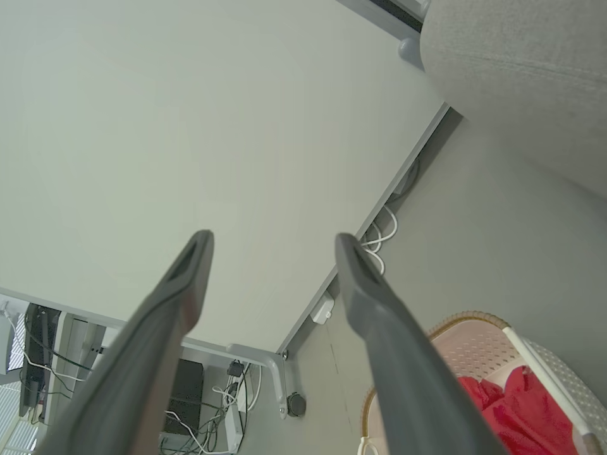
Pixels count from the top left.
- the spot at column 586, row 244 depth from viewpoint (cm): 46.1
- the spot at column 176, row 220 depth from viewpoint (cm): 74.6
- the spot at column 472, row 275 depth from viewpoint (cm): 60.9
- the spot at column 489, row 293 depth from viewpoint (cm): 56.7
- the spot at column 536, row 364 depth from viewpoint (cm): 31.2
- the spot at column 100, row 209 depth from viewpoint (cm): 69.6
